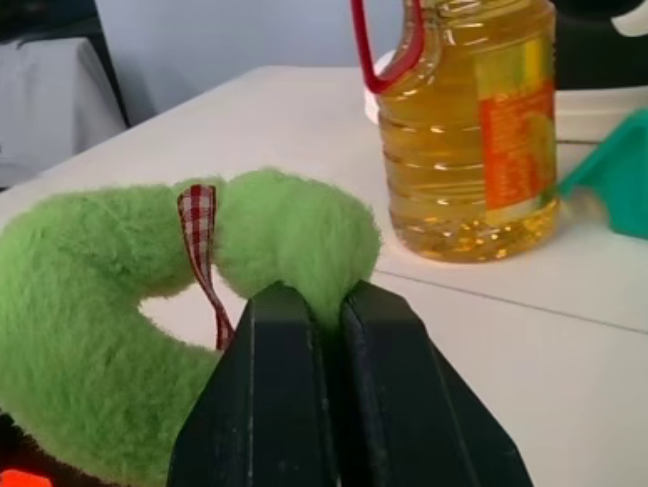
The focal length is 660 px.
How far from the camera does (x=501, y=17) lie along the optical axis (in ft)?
1.089

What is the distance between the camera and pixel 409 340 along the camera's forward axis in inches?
3.00

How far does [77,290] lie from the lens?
9.4cm

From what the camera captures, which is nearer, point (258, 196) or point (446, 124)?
point (258, 196)

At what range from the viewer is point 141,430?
3.53 inches

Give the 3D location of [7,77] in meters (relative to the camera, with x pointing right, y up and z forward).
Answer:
(-0.589, 0.310, 1.181)

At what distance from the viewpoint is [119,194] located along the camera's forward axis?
108mm

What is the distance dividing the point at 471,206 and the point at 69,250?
0.991 feet

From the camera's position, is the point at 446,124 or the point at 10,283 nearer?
the point at 10,283

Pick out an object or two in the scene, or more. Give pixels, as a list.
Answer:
- green plush ring [116, 327]

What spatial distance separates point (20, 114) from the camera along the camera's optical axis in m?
1.164

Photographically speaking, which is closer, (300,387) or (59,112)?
(300,387)

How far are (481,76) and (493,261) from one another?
0.105 metres

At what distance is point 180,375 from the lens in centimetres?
9.4

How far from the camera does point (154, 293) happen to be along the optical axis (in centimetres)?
10.8

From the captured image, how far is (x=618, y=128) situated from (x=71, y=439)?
336 millimetres

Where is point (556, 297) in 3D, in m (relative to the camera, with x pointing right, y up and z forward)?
(0.115, -0.027, 0.344)

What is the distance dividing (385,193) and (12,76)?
964 mm
